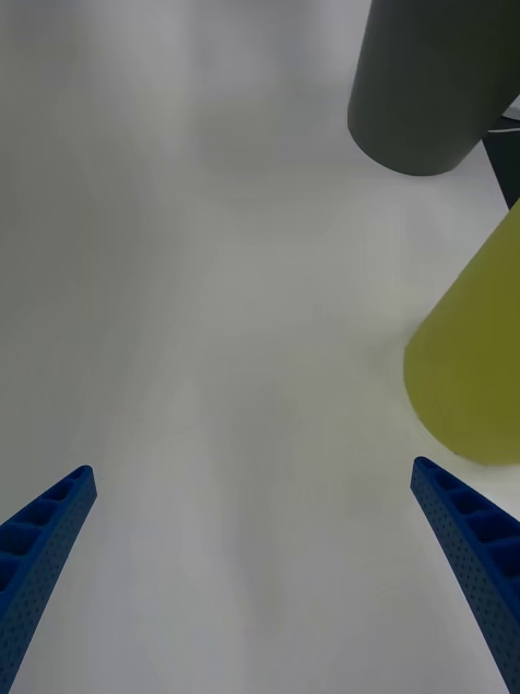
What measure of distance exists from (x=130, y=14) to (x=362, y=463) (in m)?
0.61

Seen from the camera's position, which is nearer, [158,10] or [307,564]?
[307,564]

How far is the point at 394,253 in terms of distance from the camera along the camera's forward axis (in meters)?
0.46

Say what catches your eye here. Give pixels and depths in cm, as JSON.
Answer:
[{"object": "gray bin", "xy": [429, 78], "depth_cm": 39.3}, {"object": "green bin", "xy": [472, 357], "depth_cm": 29.7}]

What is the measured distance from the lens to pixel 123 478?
34.2cm

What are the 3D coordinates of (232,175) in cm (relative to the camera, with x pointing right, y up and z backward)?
(-3.1, 19.0, -47.5)

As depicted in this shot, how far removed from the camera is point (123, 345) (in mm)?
384

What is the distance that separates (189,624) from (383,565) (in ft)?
0.51

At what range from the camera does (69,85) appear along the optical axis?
1.593 ft

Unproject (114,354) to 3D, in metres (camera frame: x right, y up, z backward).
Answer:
(-0.129, -0.007, -0.379)

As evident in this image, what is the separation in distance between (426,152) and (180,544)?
460 mm

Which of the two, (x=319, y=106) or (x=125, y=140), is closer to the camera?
(x=125, y=140)

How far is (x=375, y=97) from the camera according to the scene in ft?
1.48

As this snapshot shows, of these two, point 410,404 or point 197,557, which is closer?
point 197,557

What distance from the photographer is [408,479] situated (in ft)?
1.21

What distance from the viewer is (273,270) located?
0.43m

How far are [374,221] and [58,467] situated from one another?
1.287 feet

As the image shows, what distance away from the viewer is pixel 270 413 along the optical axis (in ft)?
1.24
